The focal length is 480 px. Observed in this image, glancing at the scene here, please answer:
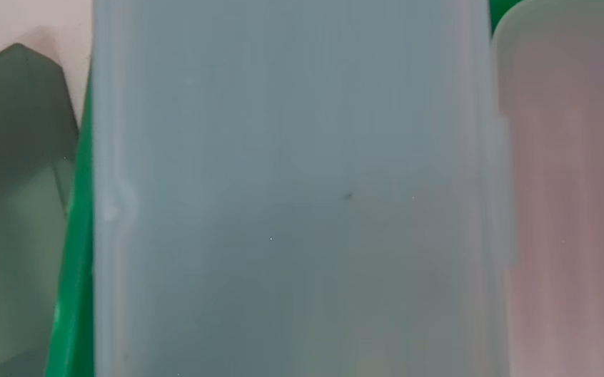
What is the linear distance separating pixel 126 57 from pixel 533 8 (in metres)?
0.15

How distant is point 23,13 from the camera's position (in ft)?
0.99

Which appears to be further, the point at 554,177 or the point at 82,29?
the point at 82,29

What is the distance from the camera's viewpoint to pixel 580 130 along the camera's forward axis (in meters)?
0.17

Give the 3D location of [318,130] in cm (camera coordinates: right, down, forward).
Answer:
(0.4, -1.1, 10.0)

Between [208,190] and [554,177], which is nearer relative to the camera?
[208,190]

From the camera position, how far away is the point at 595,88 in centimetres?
17.1

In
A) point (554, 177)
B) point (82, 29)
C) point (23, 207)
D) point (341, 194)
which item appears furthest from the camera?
point (82, 29)

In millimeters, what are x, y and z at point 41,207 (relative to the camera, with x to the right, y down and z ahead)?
(-129, 9, 243)

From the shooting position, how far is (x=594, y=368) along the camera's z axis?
154 millimetres

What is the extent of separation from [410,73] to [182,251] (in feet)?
0.19

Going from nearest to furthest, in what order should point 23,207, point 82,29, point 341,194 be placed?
point 341,194, point 23,207, point 82,29

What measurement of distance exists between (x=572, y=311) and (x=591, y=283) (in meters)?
0.01

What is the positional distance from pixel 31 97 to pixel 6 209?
0.184 ft

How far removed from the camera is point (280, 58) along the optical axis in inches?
3.97

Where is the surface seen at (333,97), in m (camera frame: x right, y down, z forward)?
(0.007, -0.017, 0.100)

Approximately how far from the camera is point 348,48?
0.331 feet

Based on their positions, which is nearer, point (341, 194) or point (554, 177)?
point (341, 194)

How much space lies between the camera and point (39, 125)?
25.5cm

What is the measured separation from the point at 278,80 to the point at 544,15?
13.1cm

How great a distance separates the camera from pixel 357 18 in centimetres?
10.1

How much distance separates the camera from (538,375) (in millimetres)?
158

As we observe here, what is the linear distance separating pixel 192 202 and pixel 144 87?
2.4 centimetres
